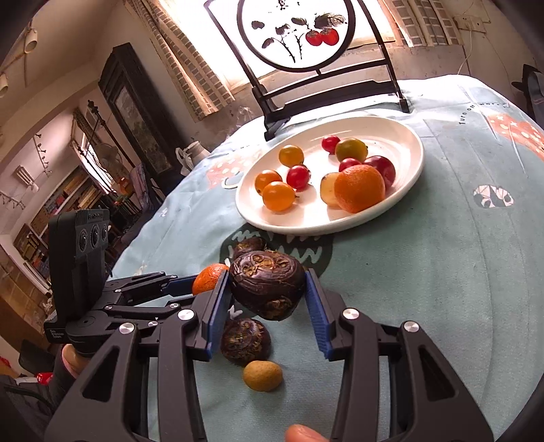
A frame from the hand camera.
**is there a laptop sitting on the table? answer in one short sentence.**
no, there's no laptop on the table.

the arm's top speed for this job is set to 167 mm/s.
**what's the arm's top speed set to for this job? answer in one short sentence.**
the arm's top speed is set to 167 mm/s.

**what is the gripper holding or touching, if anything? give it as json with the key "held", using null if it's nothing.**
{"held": "a dark brown, round, bumpy object"}

**Distance of the surface at (282, 359) from camera < 10 inches? Yes or no?**
yes

**am i right that the spot located at (262, 376) is further from camera than the surface at (310, 342)
Yes or no?**
no

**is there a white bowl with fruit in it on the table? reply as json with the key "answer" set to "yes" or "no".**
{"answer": "yes"}

